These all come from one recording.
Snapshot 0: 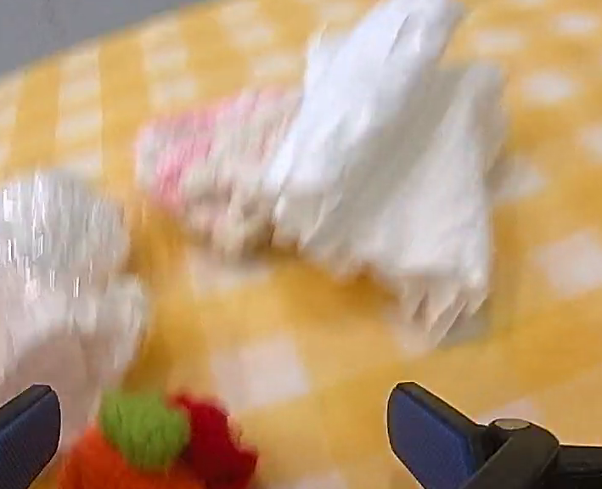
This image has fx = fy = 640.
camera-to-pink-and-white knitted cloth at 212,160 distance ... 26cm
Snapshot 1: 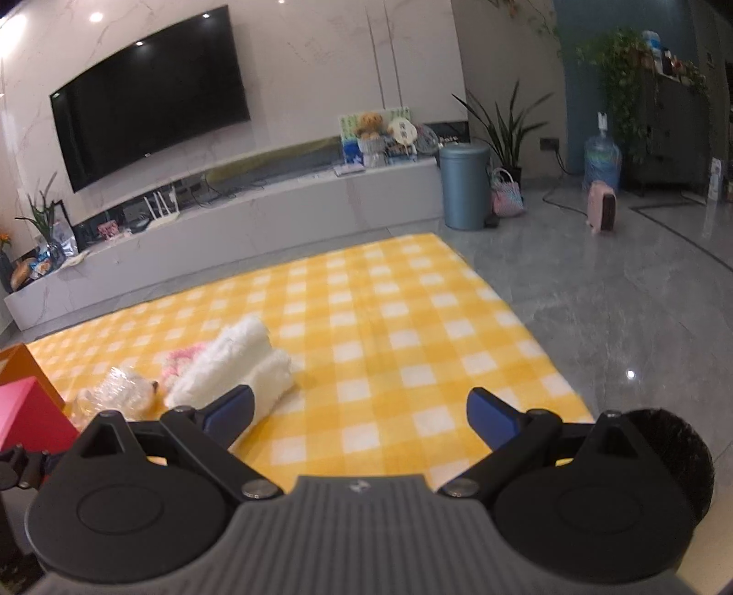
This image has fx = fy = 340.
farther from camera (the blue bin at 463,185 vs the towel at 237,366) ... the blue bin
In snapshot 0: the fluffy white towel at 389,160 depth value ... 21cm
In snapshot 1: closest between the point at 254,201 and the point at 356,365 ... the point at 356,365
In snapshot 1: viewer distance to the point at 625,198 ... 181cm
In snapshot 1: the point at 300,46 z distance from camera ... 142cm
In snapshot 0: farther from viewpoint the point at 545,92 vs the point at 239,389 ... the point at 545,92
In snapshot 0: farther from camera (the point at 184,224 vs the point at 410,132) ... the point at 184,224
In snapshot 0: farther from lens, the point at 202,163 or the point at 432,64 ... the point at 202,163
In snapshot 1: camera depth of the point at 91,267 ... 158cm
